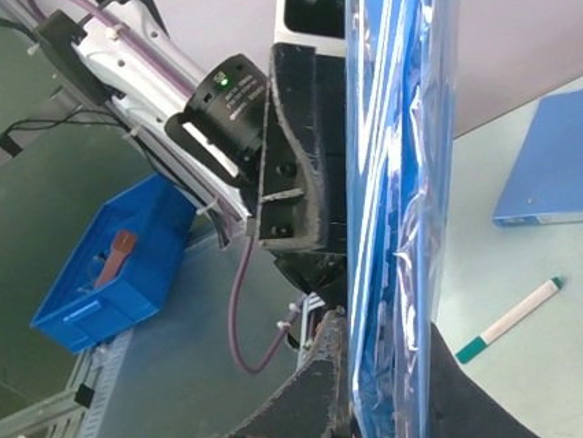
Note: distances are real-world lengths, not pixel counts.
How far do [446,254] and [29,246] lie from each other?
4.080 feet

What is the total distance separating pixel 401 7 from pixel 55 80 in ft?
2.882

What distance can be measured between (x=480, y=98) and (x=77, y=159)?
0.963m

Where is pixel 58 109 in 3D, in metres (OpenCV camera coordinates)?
(-0.317, -0.150, 0.898)

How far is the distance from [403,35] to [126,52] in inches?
16.85

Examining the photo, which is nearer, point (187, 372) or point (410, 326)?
point (410, 326)

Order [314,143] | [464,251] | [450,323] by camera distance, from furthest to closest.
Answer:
[464,251], [450,323], [314,143]

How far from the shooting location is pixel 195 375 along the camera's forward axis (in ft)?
2.597

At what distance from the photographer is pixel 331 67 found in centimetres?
30.0

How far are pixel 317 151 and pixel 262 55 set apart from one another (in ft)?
2.037

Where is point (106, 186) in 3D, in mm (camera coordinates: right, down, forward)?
(-419, -73, 1472)

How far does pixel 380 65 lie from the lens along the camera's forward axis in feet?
0.282

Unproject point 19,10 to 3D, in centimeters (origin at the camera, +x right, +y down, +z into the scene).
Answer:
(-33.2, -25.9, 82.3)

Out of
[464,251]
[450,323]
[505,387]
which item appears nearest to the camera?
[505,387]

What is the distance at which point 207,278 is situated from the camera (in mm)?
948

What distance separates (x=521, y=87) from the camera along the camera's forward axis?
828mm

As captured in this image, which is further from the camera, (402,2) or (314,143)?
(314,143)

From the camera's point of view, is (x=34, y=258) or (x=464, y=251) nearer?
(x=464, y=251)

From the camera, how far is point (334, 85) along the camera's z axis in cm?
29.7

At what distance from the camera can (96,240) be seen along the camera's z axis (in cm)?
115.8

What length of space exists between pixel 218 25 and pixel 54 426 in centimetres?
62.3

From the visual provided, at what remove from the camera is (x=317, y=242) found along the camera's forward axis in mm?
233

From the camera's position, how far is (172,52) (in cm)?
48.8
